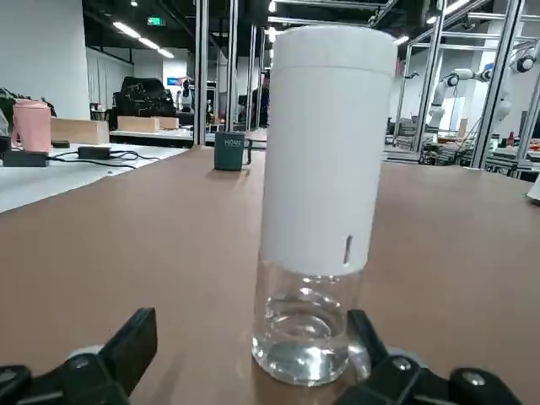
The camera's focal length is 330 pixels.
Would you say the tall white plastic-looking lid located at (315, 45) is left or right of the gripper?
Going by the photo, right.
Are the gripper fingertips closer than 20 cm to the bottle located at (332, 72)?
Yes.
